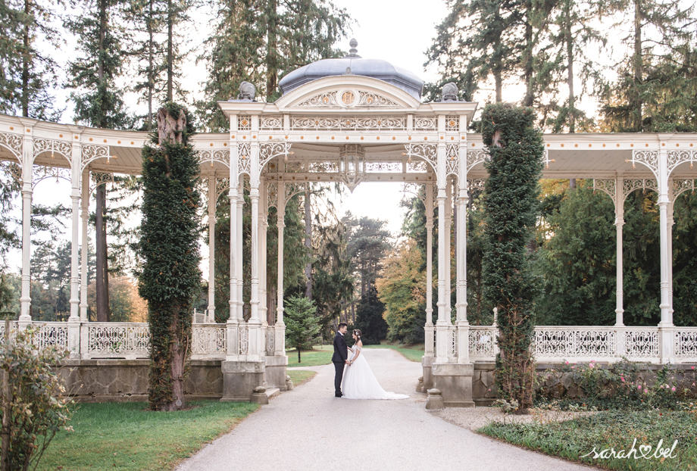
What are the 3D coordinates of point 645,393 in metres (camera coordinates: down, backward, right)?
(2.86, -10.46, 5.39)

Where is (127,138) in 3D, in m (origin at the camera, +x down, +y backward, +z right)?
(-2.03, -12.06, -4.61)

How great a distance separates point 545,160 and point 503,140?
4.40 ft

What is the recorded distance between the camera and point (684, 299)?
58.9 feet

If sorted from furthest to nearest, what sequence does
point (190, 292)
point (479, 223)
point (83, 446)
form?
1. point (479, 223)
2. point (190, 292)
3. point (83, 446)

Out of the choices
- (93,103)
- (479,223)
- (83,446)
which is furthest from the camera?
(479,223)

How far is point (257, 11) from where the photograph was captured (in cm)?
2131

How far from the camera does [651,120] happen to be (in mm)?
19734

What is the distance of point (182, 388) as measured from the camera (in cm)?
1024

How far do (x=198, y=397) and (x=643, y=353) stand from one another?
903 centimetres

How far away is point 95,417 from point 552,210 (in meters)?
20.1

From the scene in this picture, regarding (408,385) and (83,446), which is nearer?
(83,446)

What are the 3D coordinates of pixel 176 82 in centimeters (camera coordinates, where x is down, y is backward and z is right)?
(-593, -2244, -667)

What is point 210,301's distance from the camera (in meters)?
13.7

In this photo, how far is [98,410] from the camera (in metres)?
9.95

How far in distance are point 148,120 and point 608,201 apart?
1661 cm

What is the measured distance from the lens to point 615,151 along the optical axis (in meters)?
12.2

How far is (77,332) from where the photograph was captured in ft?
37.9

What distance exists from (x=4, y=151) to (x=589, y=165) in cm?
1300

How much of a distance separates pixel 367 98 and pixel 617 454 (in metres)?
7.87

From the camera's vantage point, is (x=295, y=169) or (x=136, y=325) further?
(x=295, y=169)

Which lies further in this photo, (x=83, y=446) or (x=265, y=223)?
(x=265, y=223)

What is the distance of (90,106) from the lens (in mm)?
19625
